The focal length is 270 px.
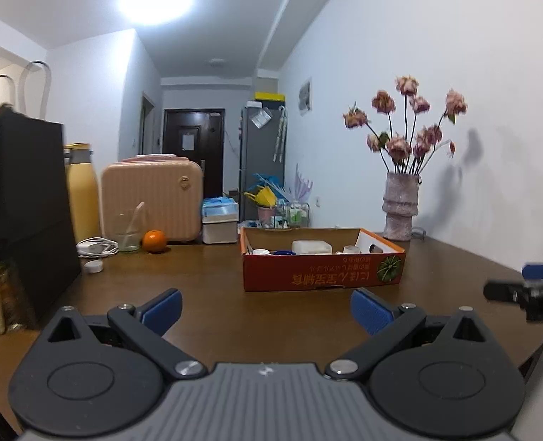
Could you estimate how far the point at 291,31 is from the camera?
7.850ft

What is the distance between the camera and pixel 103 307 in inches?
13.93

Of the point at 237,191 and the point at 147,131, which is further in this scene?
the point at 237,191

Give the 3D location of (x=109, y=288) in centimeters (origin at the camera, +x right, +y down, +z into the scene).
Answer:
(-30.1, 12.6, 41.8)

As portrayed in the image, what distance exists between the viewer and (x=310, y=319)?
1.225ft

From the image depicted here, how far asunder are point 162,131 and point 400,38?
14.776ft

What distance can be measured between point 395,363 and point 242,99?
5243mm

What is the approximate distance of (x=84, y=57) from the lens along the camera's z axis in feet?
6.970

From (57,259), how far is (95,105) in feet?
9.286

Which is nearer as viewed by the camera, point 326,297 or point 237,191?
point 326,297

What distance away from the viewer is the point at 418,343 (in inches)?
3.21

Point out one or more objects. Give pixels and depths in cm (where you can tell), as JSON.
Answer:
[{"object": "white plastic container", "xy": [311, 247], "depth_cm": 62.6}, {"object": "black paper bag", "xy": [24, 216]}, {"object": "red cardboard box", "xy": [322, 273], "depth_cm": 46.9}, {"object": "brown table", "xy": [205, 294], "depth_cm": 44.0}]

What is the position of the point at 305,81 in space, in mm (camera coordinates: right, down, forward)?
(352, -1436, 2461)

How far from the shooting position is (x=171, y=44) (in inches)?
112.04

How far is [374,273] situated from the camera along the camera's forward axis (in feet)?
1.587

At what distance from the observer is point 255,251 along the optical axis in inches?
25.58

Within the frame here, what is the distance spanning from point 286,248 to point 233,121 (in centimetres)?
458.7

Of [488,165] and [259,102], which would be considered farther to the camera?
[259,102]
